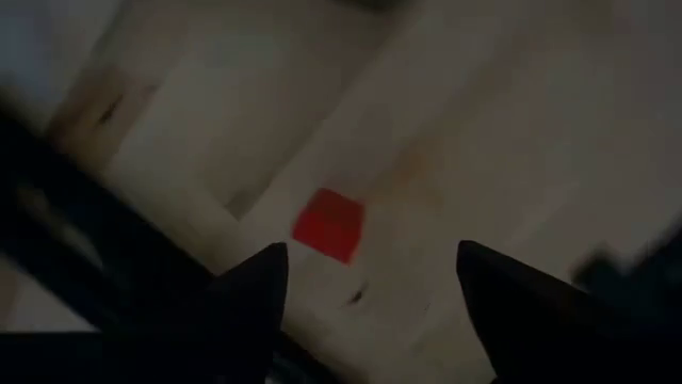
1. distance from fingertips to the small red block located at [327, 228], in centimetres? Tell me briefly.
Around 6 centimetres, I'd say.
